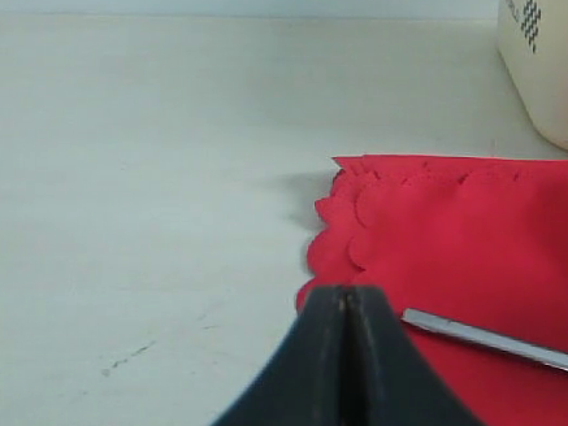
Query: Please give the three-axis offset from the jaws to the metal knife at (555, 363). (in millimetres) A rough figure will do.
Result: right by 98; down by 124; forward by 151
